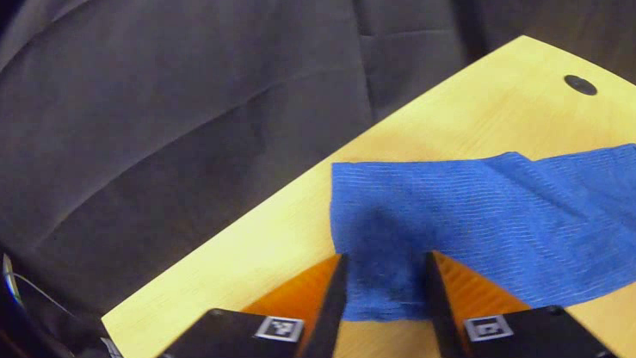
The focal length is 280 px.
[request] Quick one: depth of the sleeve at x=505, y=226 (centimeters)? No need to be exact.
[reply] 15
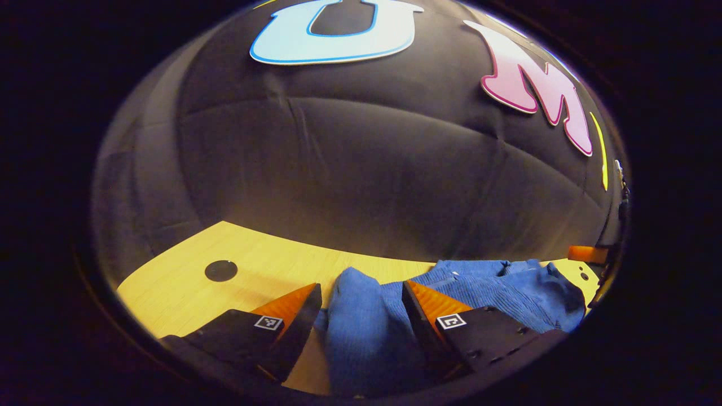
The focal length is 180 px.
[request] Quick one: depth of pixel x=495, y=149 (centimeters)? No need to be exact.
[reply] 18
